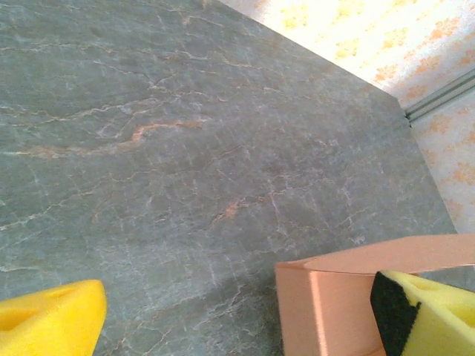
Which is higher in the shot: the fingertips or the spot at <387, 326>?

The fingertips are higher in the shot.

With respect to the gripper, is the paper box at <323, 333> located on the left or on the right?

I'd say right.

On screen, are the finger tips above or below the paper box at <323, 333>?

The finger tips appear above the paper box at <323, 333> in the frame.

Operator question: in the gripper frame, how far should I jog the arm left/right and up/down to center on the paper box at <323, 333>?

It's 5.9 centimeters right and 11.0 centimeters down in the gripper's frame.

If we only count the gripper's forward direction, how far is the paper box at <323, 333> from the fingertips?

6.4 centimeters along the approach axis.

